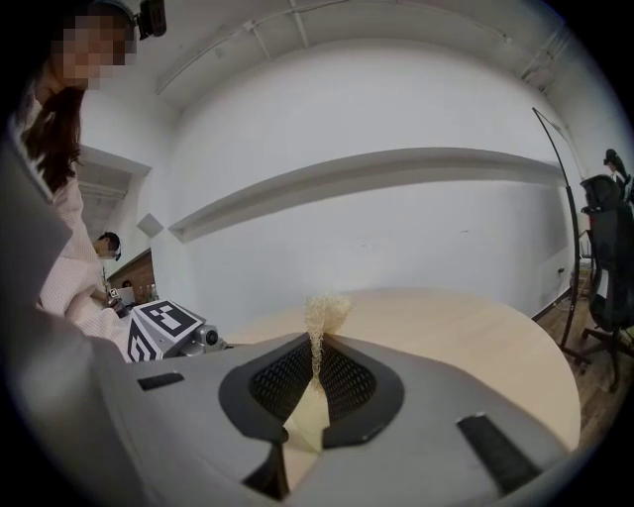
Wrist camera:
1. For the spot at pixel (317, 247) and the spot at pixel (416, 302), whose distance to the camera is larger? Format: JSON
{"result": "spot at pixel (317, 247)"}
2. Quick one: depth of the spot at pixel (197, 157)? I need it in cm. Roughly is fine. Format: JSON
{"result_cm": 90}
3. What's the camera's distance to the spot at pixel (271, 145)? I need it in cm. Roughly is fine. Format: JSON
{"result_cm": 76}
